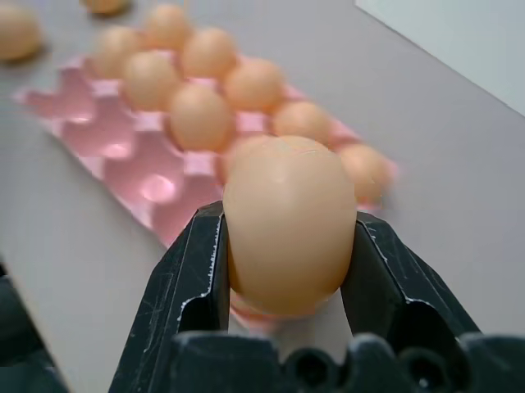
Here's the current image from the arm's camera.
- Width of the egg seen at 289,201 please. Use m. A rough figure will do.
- My estimate is 0.03 m.
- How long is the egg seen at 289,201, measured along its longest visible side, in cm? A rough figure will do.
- About 5 cm.
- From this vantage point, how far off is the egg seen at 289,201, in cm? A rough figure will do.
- I'd estimate 8 cm.
